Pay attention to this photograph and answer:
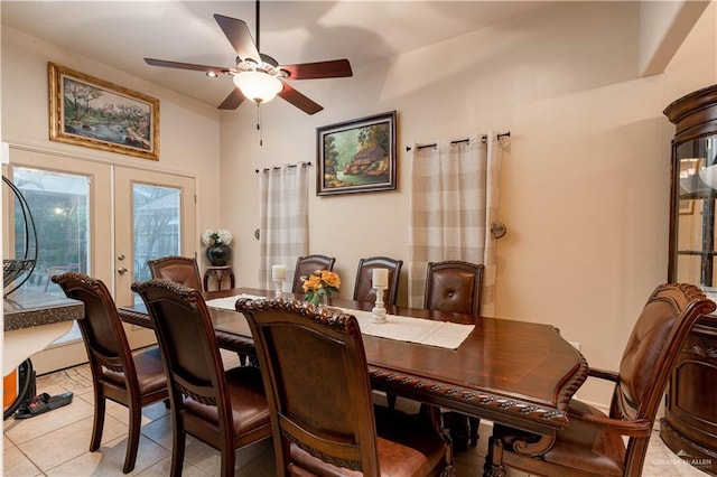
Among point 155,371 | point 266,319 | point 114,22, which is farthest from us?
point 114,22

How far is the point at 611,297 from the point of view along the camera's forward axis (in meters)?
2.46

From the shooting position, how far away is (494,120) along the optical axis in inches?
113

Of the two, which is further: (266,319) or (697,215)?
(697,215)

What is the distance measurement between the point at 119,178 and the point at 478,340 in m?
3.82

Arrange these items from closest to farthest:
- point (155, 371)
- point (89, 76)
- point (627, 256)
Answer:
point (155, 371), point (627, 256), point (89, 76)

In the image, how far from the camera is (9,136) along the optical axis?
2.93 metres

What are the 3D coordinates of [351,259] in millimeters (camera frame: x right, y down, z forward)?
(-75, 214, 3592)

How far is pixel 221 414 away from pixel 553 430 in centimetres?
128

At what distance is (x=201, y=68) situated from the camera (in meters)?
2.29

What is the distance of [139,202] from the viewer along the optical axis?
12.6 feet

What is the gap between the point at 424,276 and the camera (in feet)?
10.2

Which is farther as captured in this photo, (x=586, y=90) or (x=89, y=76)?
(x=89, y=76)

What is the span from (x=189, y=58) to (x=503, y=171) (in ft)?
10.2

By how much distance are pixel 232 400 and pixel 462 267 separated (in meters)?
1.76

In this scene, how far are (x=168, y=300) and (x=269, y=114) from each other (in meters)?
3.15

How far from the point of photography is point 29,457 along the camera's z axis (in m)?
2.02

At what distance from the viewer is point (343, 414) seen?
1.13m

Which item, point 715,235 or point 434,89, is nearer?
point 715,235

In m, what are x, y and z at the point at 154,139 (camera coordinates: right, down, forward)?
(-2.31, -1.12, 3.93)

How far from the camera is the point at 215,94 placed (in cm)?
419

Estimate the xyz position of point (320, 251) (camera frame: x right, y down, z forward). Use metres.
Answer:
(-0.41, 0.14, 3.79)

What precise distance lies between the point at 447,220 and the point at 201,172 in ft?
10.5
